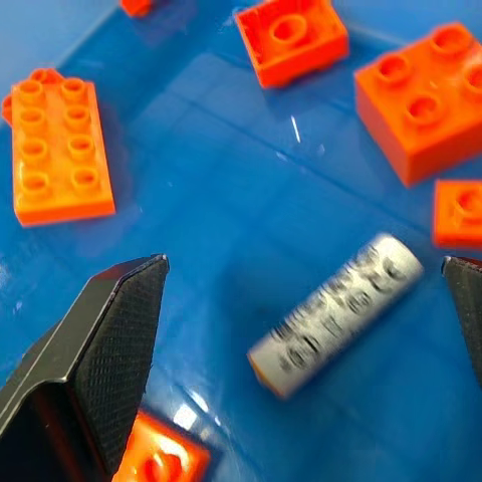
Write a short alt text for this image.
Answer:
Black gripper fingers on either side of a printed cylinder, with bright toy bricks scattered around on blue.
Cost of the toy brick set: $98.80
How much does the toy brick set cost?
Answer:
$98.80
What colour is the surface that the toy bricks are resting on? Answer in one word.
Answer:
Blue
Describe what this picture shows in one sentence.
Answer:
A pale cylinder with dark printed markings lies on a shiny blue surface among several orange-red toy bricks, with black gripper fingers at the left and right edges.
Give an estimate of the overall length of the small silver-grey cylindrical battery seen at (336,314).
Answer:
~5.0 cm.
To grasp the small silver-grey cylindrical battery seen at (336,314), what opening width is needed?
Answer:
~1.5 cm.
